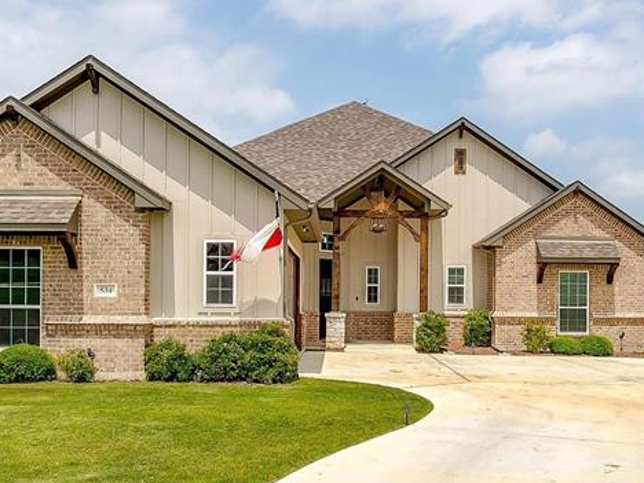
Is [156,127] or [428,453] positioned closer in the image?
[428,453]

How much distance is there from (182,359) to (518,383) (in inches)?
293

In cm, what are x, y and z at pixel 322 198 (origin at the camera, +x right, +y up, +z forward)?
(9, 130, 2065)

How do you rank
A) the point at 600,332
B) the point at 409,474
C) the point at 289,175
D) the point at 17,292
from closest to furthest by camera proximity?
the point at 409,474 < the point at 17,292 < the point at 600,332 < the point at 289,175

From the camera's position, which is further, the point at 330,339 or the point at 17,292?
the point at 330,339

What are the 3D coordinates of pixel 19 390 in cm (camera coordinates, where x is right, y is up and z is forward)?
(-603, -303, 1303)

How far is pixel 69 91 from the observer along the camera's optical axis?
16725mm

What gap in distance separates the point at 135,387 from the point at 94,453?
18.3ft

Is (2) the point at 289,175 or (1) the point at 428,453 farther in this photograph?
(2) the point at 289,175

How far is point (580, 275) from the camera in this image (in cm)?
2033

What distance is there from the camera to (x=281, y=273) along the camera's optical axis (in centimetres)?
1511

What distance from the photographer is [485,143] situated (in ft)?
74.9

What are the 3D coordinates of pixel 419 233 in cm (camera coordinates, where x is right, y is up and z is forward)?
(343, 24, 2199)

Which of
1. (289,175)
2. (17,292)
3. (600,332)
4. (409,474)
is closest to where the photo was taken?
(409,474)

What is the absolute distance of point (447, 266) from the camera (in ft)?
72.2

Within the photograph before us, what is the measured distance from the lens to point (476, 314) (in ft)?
68.1

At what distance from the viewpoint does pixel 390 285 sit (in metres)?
23.6

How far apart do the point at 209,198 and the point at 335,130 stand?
1517cm

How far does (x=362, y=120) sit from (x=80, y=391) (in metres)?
20.9

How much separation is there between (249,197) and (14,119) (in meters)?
5.52

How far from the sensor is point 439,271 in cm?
2196

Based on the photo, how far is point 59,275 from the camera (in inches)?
580

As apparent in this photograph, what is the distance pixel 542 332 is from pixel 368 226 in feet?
24.1
